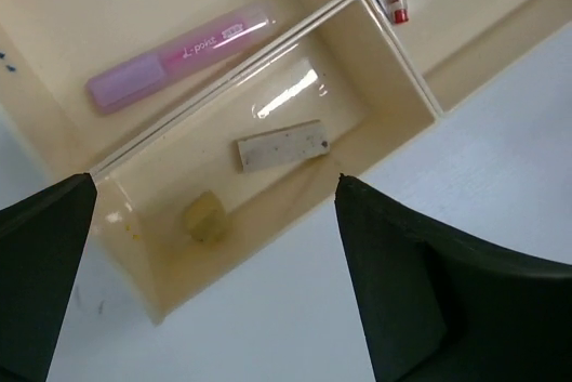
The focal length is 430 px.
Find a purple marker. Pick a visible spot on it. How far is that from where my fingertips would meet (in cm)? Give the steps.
Where the fingertips would meet: pixel (210, 184), depth ≈ 14.9 cm
Purple marker: pixel (135, 79), depth ≈ 24.1 cm
Forward = object depth − fingertip depth = 24.1 − 14.9 = 9.2 cm
Right of the fingertips ≈ -4.7 cm
Down from the fingertips ≈ -4.8 cm
Straight-line distance = √(forward² + right² + down²) = √(9.2² + (-4.7)² + (-4.8)²) = 11.4 cm
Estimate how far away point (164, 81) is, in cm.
24.5
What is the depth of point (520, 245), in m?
0.286
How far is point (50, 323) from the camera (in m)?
0.116
